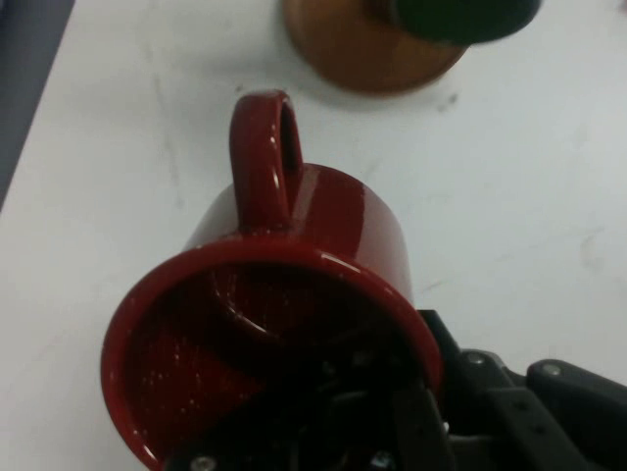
far object the point at (432, 258) vs the point at (252, 292) - The point at (432, 258)
distant one of the point at (149, 17), the point at (322, 315) - The point at (149, 17)
the point at (197, 158) depth - 0.462 metres
sensor-to-point at (4, 335) distance - 0.458 metres
the point at (460, 304) camera range - 0.430 metres
